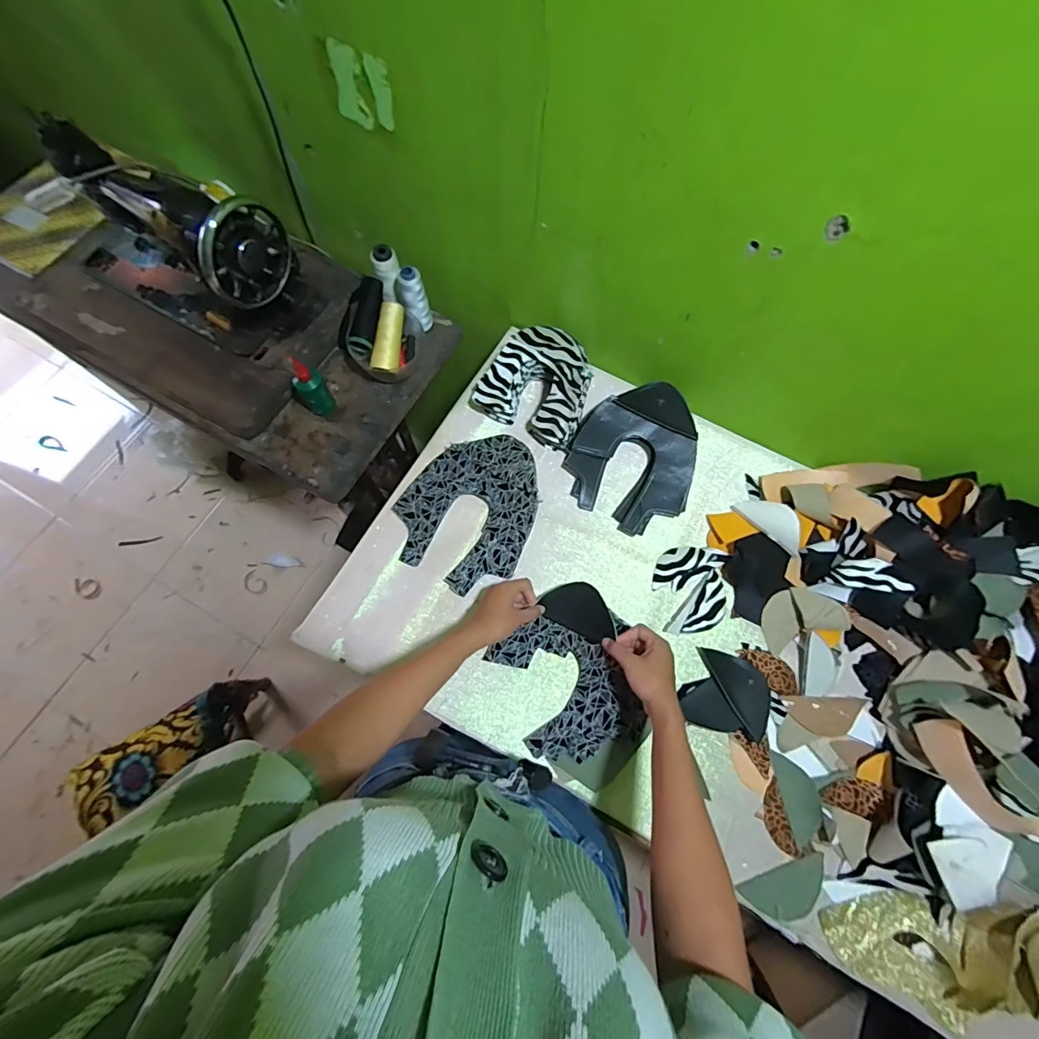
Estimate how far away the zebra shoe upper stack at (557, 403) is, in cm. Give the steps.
Edges: (477, 378), (578, 427)
Real size ~ 18.1 cm
Size in the image = sqrt((578 - 477)**2 + (427 - 378)**2) = 112 px
Focal length ~ 450 px
Depth = focal length * real size / size in the image = 450 * 18.1 / 112 = 72.7 cm
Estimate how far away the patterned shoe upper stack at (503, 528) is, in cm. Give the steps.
Edges: (465, 441), (465, 595)
Real size ~ 23.3 cm
Size in the image = 595 - 441 = 154 px
Depth = focal length * real size / size in the image = 450 * 23.3 / 154 = 68.1 cm
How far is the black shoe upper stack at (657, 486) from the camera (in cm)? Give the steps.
Edges: (631, 389), (631, 536)
Real size ~ 23.0 cm
Size in the image = 536 - 389 = 147 px
Depth = focal length * real size / size in the image = 450 * 23.0 / 147 = 70.4 cm
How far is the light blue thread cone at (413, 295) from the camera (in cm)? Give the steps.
Edges: (402, 267), (424, 333)
Real size ~ 11.6 cm
Size in the image = sqrt((424 - 402)**2 + (333 - 267)**2) = 70 px
Depth = focal length * real size / size in the image = 450 * 11.6 / 70 = 74.6 cm
